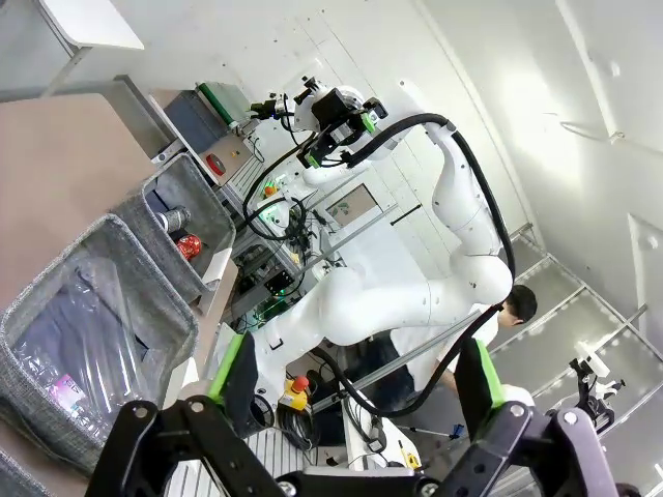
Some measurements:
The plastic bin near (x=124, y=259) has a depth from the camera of 48 cm.
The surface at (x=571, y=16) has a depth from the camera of 135 cm.
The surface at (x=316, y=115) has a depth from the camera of 58 cm.
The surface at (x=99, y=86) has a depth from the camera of 237 cm.
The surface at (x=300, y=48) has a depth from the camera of 295 cm.
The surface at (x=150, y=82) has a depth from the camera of 297 cm.
